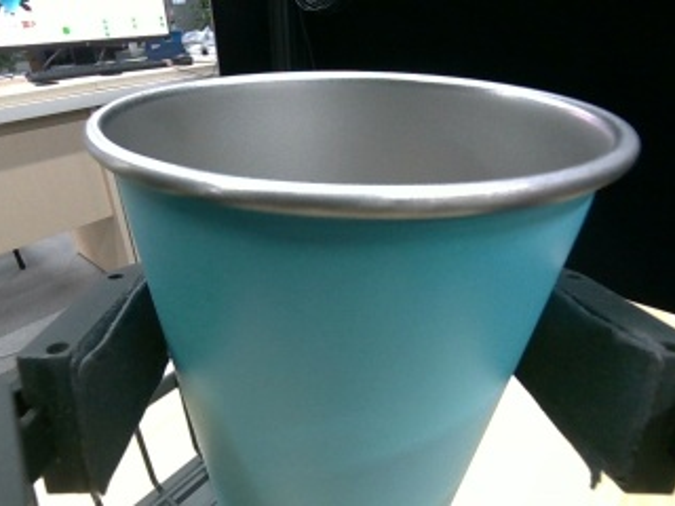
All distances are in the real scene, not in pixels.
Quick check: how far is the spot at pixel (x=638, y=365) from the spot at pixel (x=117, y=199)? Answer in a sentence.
The distance separating the spot at pixel (x=638, y=365) and the spot at pixel (x=117, y=199) is roughly 159 centimeters.

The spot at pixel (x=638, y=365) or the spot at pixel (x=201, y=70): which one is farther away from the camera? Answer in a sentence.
Out of the spot at pixel (x=638, y=365) and the spot at pixel (x=201, y=70), the one further from the camera is the spot at pixel (x=201, y=70).

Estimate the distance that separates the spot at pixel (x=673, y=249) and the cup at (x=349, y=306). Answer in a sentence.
The vector from the spot at pixel (x=673, y=249) to the cup at (x=349, y=306) has a length of 100 centimeters.

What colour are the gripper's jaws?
The gripper's jaws are black.

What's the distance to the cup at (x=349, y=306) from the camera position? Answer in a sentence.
The estimated depth of the cup at (x=349, y=306) from the camera is 5 centimeters.

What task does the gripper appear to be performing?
The gripper appears to be grasping or holding a cup between its two jaws.

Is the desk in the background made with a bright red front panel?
No, the panel is beige.

